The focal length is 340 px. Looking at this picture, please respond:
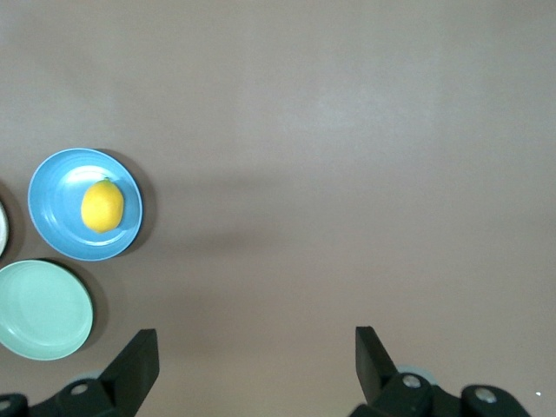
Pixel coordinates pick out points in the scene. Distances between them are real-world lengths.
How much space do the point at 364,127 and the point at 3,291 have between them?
0.721m

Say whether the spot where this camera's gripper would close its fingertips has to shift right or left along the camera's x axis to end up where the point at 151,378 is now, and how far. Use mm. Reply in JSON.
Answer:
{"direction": "left", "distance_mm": 44}

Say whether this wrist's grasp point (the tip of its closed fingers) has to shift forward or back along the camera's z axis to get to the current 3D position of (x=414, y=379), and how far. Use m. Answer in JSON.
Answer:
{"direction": "back", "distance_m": 0.060}

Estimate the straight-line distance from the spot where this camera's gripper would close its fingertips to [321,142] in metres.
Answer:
0.455

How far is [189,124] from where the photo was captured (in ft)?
1.895

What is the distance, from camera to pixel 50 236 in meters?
0.605

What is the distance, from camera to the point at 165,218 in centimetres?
60.8

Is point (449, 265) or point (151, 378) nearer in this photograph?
point (151, 378)

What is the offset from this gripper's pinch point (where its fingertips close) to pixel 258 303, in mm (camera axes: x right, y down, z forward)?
(-30, 116, 467)

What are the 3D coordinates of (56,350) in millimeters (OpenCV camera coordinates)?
(-433, 272, 643)

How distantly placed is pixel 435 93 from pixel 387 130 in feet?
0.324

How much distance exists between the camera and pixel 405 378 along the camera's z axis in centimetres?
10.6

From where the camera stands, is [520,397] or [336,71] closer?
[336,71]

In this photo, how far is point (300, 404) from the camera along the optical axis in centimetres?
66.4

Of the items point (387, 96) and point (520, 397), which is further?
point (520, 397)

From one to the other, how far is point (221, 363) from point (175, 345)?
0.097m

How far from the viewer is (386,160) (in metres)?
0.577

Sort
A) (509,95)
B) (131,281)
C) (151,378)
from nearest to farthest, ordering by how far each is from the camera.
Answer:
(151,378) → (509,95) → (131,281)

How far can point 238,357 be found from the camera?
651mm

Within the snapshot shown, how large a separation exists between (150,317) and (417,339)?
0.510 metres

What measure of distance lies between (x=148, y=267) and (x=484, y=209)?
614mm

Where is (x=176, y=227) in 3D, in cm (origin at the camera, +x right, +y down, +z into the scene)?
(-18.8, 3.1, 61.0)

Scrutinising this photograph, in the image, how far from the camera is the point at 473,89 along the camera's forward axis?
552 mm

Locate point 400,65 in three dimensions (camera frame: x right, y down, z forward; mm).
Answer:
(197, -237, 549)

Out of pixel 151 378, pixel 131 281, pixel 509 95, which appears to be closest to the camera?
pixel 151 378

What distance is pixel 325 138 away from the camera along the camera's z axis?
1.884ft

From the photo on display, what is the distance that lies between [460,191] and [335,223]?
22.4 centimetres
